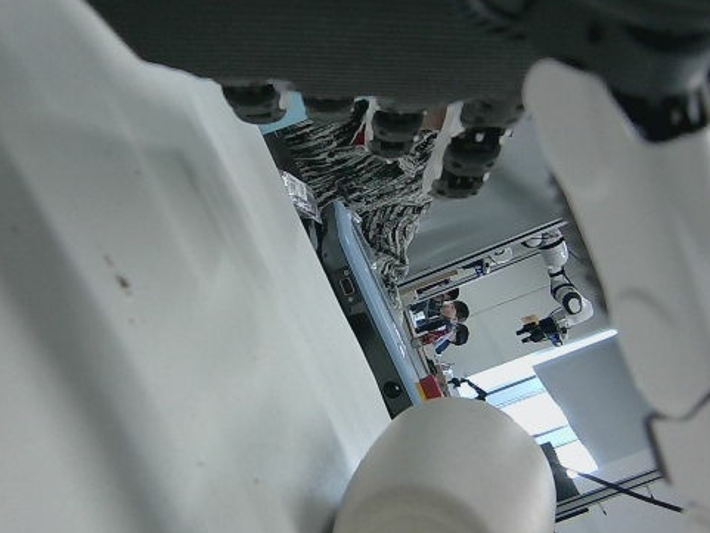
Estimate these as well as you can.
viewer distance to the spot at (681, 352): 8.0cm
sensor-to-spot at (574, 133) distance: 7.9cm
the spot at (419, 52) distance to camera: 8.5cm
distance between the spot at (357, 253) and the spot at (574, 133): 58.0cm
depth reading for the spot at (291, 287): 34.2cm
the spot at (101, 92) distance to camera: 18.3cm
